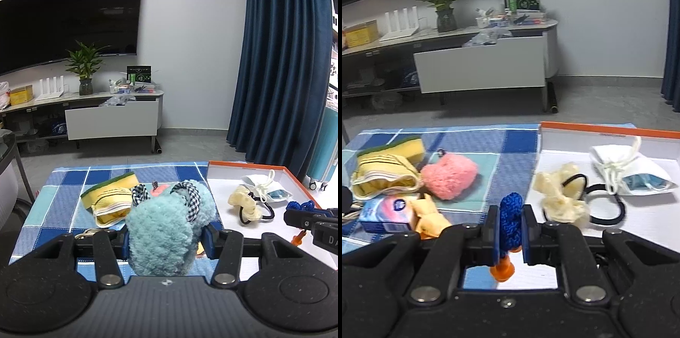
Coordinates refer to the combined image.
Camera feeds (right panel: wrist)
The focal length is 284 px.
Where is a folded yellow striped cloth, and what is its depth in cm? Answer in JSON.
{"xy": [385, 174], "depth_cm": 32.9}
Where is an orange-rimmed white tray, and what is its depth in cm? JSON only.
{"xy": [674, 223], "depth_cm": 29.0}
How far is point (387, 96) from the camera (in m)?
1.621
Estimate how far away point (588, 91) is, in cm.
165.2
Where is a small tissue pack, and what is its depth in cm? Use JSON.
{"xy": [387, 212], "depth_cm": 32.0}
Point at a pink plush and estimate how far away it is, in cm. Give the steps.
Location: (449, 176)
Edges: (431, 193), (464, 155)
Apparent span = sqrt((464 - 431)**2 + (193 - 155)**2) = 50 px
True span ~ 6.8 cm
Distance = focal length * true span / apparent span = 284 * 6.8 / 50 = 38.6 cm
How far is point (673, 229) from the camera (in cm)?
28.2
